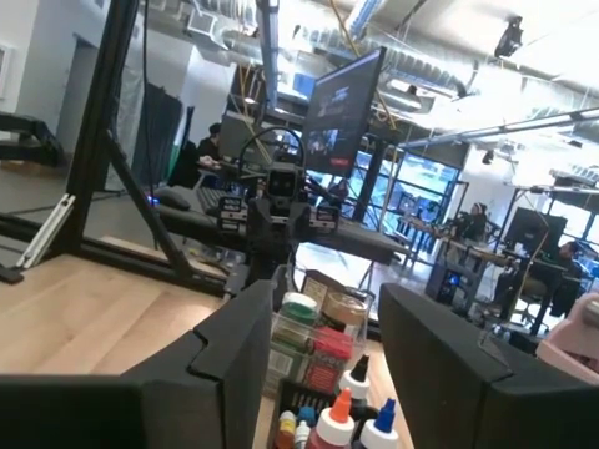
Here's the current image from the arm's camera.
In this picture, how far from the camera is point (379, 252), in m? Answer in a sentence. Point (379, 252) sits about 1.20 meters away.
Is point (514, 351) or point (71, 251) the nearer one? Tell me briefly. Point (514, 351), I think.
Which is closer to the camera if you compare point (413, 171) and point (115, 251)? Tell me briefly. Point (115, 251), I think.
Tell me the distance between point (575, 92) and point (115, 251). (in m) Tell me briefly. Best guess: 4.88 meters.
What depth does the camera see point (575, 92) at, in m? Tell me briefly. Roughly 4.18 meters.
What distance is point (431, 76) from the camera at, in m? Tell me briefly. Depth: 4.54 meters.
